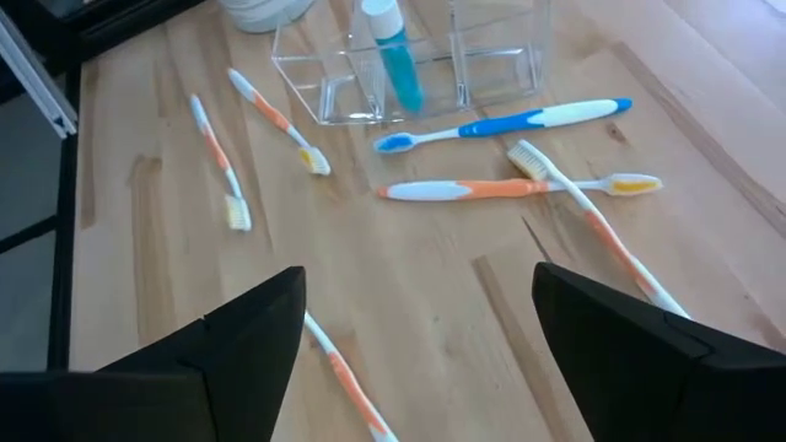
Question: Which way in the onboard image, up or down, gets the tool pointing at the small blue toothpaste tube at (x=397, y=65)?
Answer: Up

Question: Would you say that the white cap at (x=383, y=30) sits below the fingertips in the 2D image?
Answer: No

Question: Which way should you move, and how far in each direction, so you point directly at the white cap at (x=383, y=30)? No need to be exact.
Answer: Left by 15 millimeters, then up by 78 millimeters

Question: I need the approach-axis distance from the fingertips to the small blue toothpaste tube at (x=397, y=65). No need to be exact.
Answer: 214 millimeters

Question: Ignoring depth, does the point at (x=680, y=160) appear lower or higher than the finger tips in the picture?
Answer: Higher

